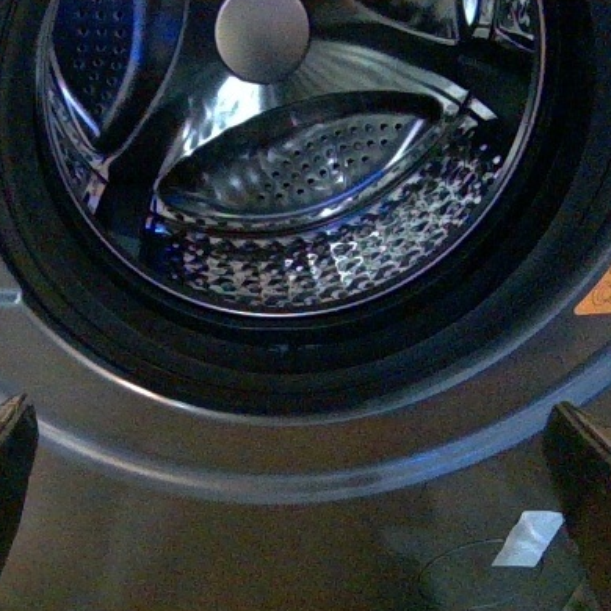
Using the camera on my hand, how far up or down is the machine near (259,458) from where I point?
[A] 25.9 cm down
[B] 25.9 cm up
A
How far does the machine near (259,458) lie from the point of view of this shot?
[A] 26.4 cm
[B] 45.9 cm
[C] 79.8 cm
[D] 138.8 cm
B
